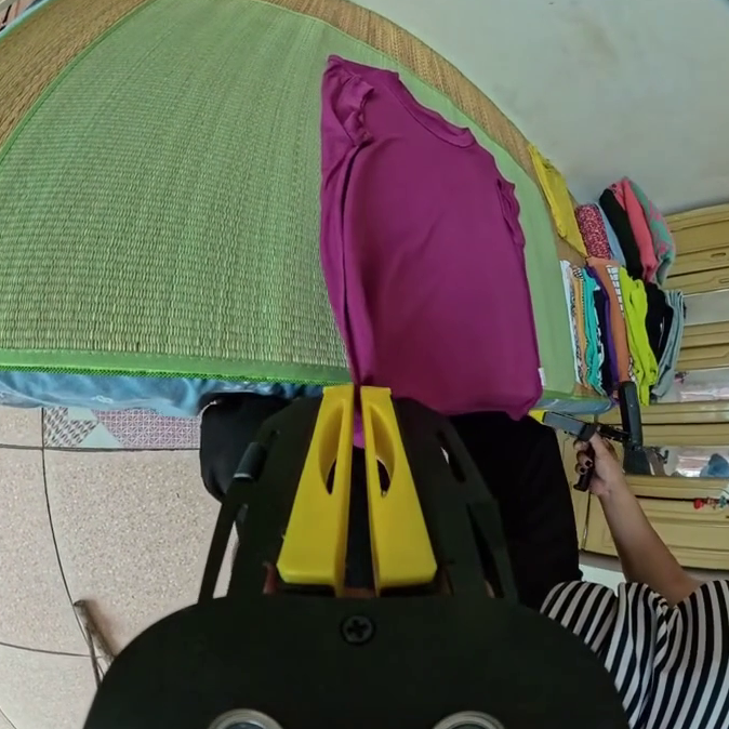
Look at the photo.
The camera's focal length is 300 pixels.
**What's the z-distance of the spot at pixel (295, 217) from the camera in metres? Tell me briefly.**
About 0.319 m from the camera.

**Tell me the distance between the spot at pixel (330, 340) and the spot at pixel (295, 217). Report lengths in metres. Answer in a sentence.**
They're about 0.147 m apart.

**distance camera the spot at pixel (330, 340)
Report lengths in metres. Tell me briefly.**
Maybe 0.314 m.

